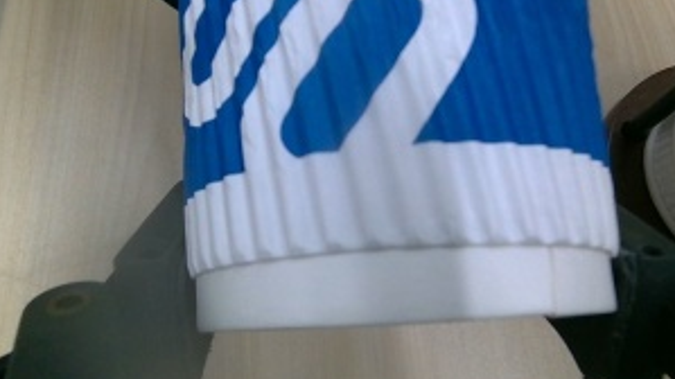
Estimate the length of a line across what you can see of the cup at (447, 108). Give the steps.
Physical span ≈ 5.5 cm
Edge pixels: (186, 116), (597, 104)
Span in the image = sqrt((597 - 186)^2 + (116 - 104)^2) = 411 px
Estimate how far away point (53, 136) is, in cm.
18.7
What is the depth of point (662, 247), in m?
0.071
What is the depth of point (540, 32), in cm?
6.0
